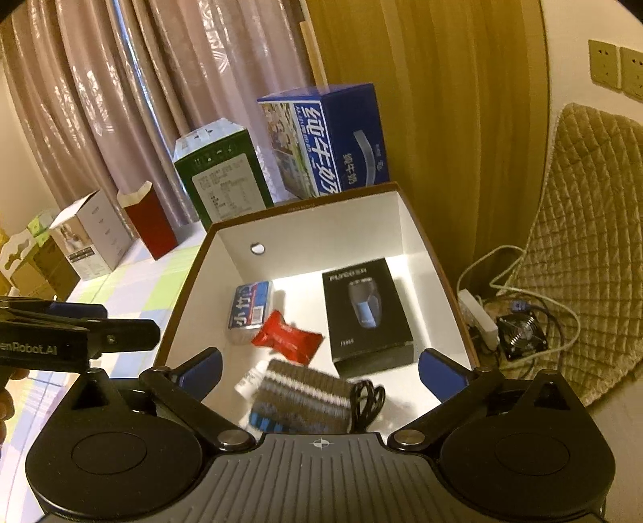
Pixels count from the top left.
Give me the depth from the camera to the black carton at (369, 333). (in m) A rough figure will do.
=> 0.29
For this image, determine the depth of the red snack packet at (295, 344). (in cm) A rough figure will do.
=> 33
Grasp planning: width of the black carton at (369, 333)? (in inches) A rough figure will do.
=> 3
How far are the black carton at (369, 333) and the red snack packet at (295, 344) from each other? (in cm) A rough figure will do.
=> 9
